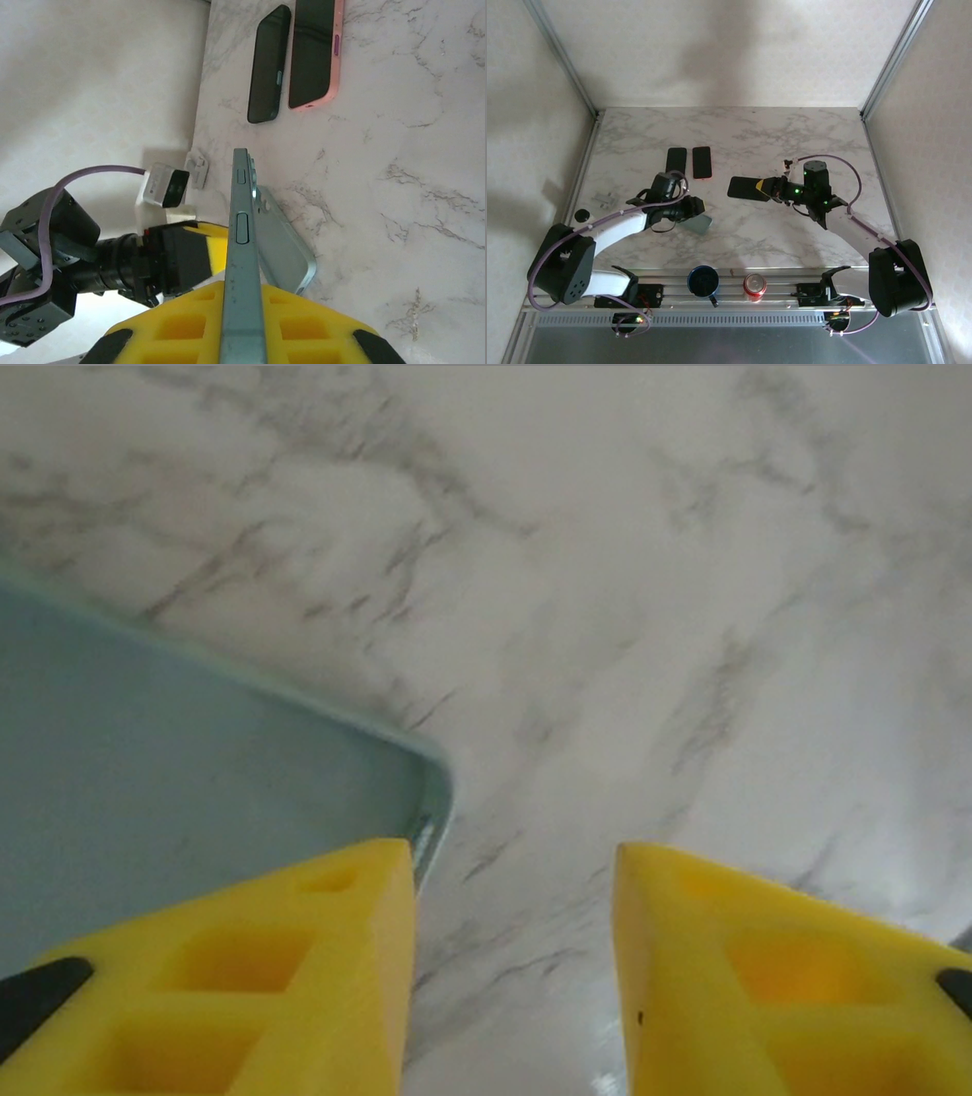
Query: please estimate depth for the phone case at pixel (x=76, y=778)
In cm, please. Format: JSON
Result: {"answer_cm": 11.5}
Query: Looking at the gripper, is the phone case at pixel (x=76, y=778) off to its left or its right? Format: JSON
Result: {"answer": "left"}
